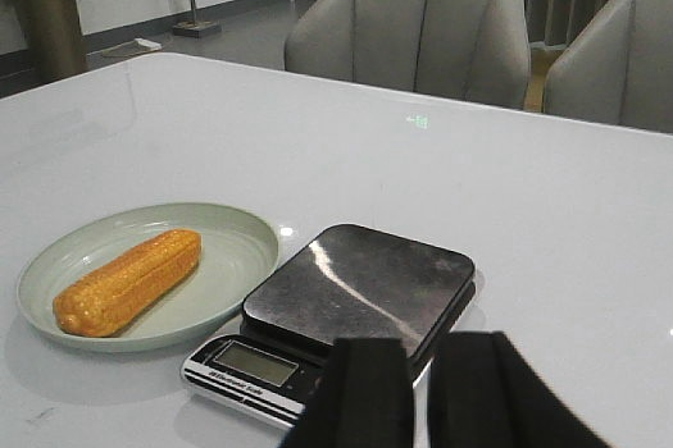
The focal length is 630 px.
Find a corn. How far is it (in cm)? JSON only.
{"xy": [95, 307], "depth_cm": 43.8}
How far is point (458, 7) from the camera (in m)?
1.195
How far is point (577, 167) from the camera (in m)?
0.741
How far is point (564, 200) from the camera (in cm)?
66.6
